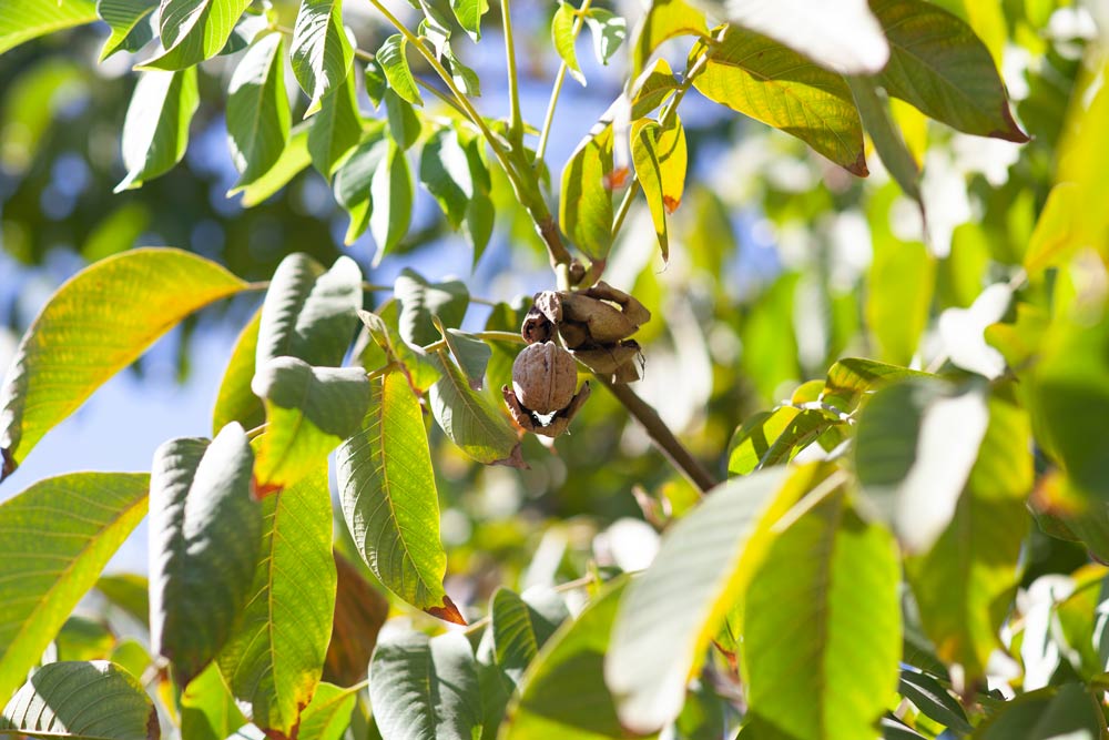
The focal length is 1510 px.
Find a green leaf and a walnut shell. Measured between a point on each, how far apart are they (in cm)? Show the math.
Green leaf: pixel (978, 547), depth ≈ 64.8 cm
Walnut shell: pixel (545, 377), depth ≈ 83.8 cm
Gap across the image ≈ 20.1 cm
Depth gap = 83.8 - 64.8 = 19.0 cm
Straight-line distance = √(gap across the image² + depth gap²) = √(20.1² + 19.0²) = 27.7 cm
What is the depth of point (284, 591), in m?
0.780
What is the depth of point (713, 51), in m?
0.819
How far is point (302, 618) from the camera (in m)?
0.780
